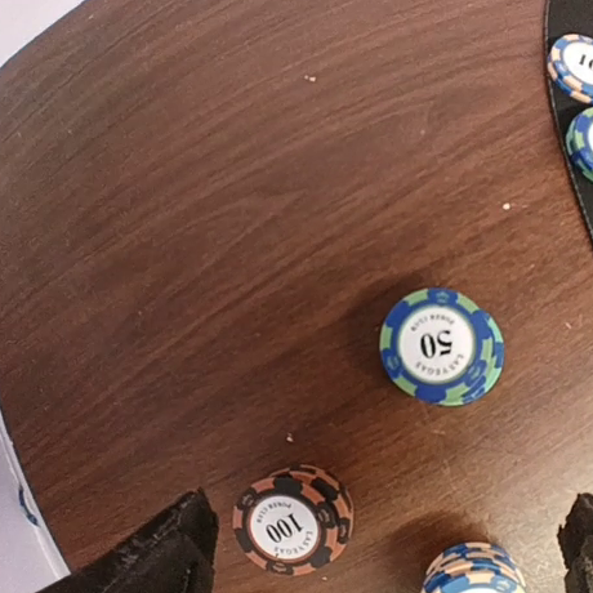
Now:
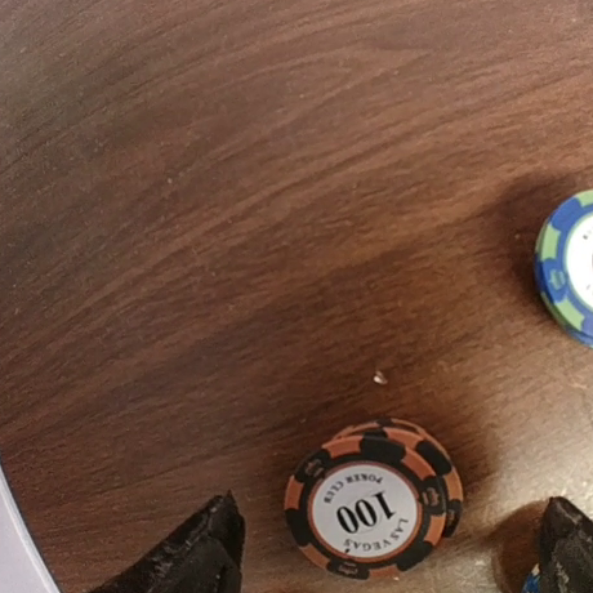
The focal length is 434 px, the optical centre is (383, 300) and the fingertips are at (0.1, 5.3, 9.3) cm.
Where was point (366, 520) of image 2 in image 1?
[285, 533]
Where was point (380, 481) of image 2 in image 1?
[290, 506]
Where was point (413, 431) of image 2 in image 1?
[311, 472]
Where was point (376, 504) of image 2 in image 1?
[289, 522]
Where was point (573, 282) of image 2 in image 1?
[405, 363]
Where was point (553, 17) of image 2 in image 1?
[404, 134]
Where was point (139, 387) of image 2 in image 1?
[138, 456]
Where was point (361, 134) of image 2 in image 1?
[261, 267]
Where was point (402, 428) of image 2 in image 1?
[304, 471]
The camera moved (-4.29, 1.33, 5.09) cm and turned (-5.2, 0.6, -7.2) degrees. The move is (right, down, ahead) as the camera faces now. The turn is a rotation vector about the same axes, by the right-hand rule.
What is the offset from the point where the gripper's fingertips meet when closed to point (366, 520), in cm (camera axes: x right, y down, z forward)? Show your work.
In image 1: (285, 533)
Lens distortion: too large to triangulate
Depth by eye ≈ 9.7 cm
Right of the camera ≈ -0.4 cm
Down from the camera ≈ 5.4 cm
Offset = (right, down, depth) − fingertips = (-0.4, 5.4, 9.7) − (0.1, 5.3, 9.3) = (-0.5, 0.1, 0.4) cm
Between the fingers? yes
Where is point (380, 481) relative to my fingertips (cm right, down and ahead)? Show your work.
In image 1: (290, 506)
Lens distortion: too large to triangulate
Depth by eye ≈ 9.8 cm
Right of the camera ≈ -0.1 cm
Down from the camera ≈ 4.3 cm
Offset = (right, down, depth) − fingertips = (-0.1, 4.3, 9.8) − (0.1, 5.3, 9.3) = (-0.2, -1.0, 0.5) cm
Between the fingers? maybe
